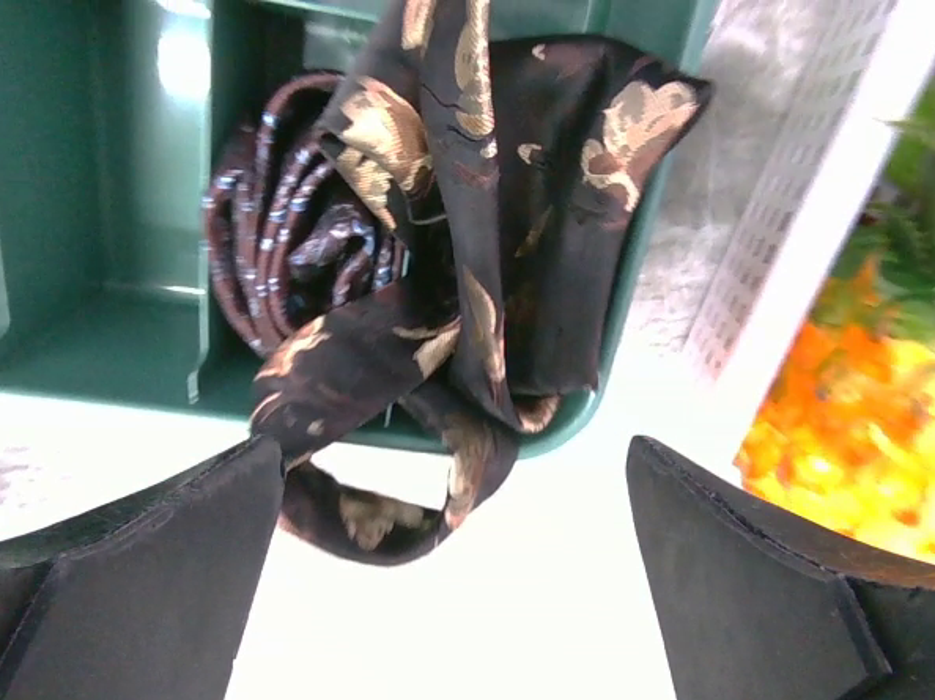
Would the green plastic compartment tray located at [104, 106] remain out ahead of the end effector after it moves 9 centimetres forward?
Yes.
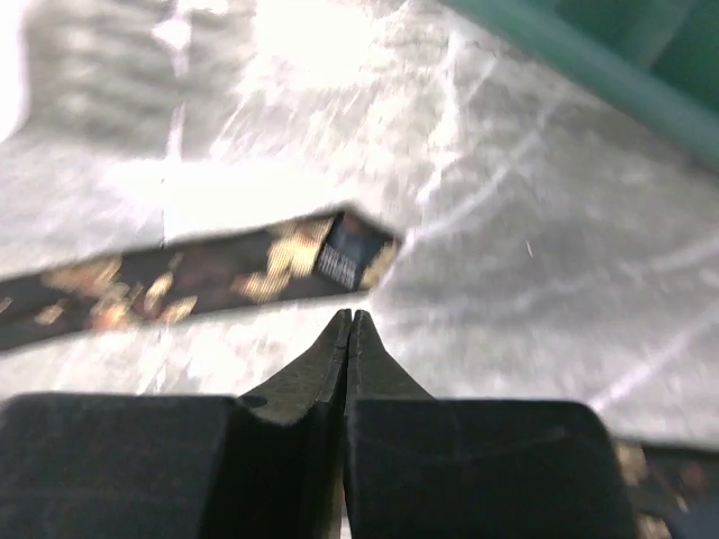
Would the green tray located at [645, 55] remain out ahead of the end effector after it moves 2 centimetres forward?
Yes.
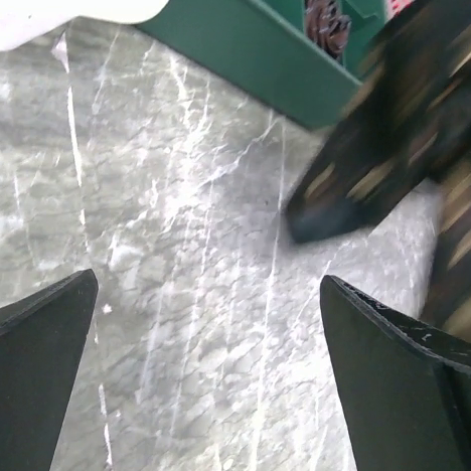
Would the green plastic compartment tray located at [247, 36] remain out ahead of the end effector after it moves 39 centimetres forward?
No.
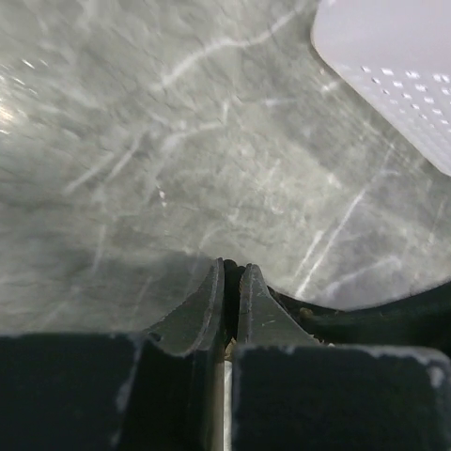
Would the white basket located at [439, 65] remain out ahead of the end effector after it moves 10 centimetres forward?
No.
